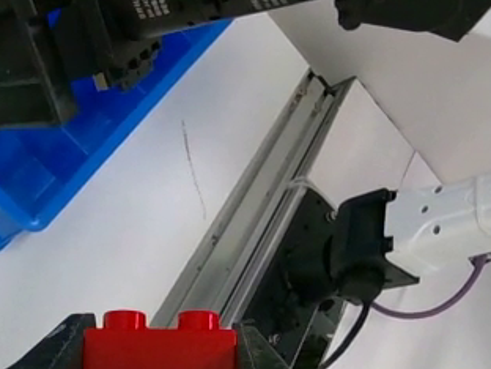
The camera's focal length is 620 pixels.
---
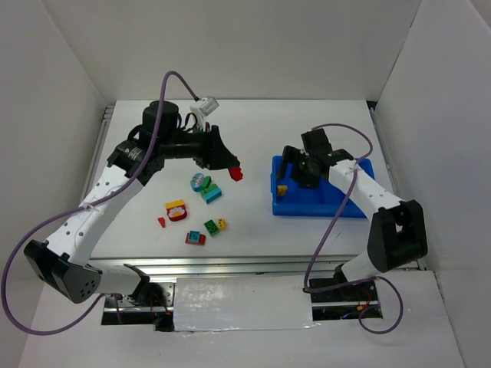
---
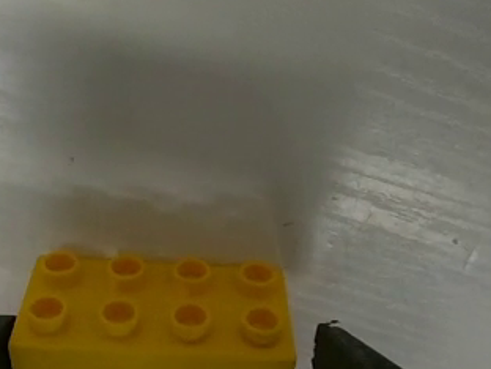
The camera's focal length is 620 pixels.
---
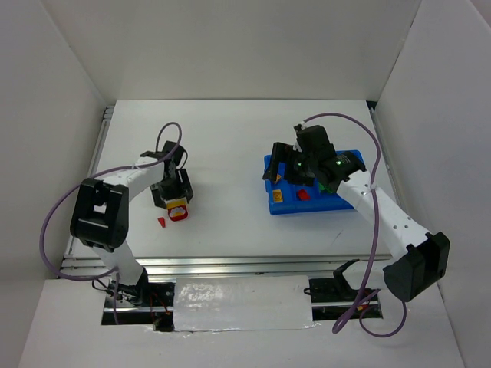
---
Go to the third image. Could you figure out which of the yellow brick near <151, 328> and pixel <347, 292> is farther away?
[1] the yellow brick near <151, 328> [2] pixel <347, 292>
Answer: [2]
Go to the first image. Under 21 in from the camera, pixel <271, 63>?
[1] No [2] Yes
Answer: [1]
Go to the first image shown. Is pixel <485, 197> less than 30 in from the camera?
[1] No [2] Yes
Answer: [2]
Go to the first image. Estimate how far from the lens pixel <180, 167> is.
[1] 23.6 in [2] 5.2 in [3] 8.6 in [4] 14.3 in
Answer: [1]
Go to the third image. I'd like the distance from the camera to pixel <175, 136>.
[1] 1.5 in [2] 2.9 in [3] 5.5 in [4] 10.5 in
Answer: [3]
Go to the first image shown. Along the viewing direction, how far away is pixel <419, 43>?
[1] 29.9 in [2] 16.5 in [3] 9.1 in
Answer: [1]
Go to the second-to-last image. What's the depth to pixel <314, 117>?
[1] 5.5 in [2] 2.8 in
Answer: [1]
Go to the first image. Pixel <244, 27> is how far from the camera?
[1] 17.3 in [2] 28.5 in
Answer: [2]
